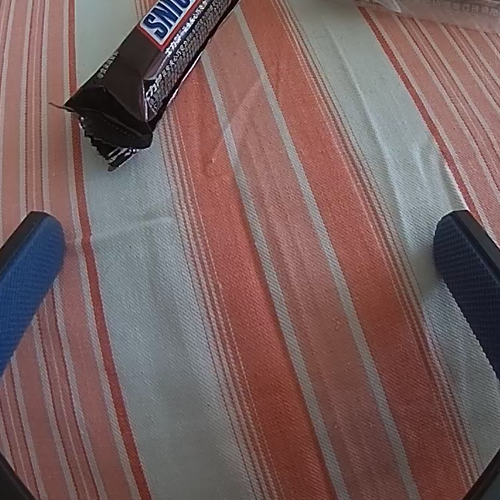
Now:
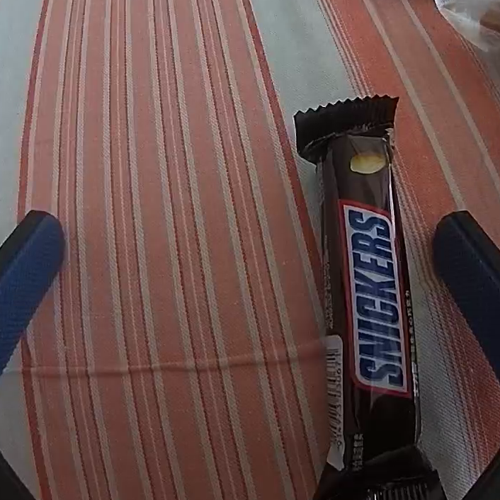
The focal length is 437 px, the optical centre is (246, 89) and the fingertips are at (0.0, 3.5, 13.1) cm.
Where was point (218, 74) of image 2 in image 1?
[35, 44]
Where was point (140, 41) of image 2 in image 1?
out of view
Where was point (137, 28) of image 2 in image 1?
out of view
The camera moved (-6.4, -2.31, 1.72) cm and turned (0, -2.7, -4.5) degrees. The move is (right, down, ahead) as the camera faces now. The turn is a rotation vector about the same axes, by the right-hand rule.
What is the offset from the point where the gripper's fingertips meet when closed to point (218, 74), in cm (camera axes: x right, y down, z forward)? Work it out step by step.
Same point in image 1: (35, 44)
Lens distortion: too large to triangulate
Depth ~ 14.3 cm
Right of the camera = (x - centre x) * depth / focal length = (218 - 246) * 14.3 / 437 = -0.9 cm
Down from the camera = (y - centre y) * depth / focal length = (74 - 89) * 14.3 / 437 = -0.5 cm
Offset = (right, down, depth) - fingertips = (-0.9, -0.5, 14.3) - (0.0, 3.5, 13.1) = (-0.9, -4.0, 1.2) cm
Between the fingers? no
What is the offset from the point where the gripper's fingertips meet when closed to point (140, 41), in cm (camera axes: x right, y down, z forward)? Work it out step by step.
Same point in image 1: out of view, so can't triangulate
Depth ~ 15.2 cm
Right of the camera = (x - centre x) * depth / focal length = (140 - 246) * 15.2 / 437 = -3.7 cm
Down from the camera = (y - centre y) * depth / focal length = (41 - 89) * 15.2 / 437 = -1.7 cm
Offset = (right, down, depth) - fingertips = (-3.7, -1.7, 15.2) - (0.0, 3.5, 13.1) = (-3.7, -5.2, 2.1) cm
Between the fingers? no
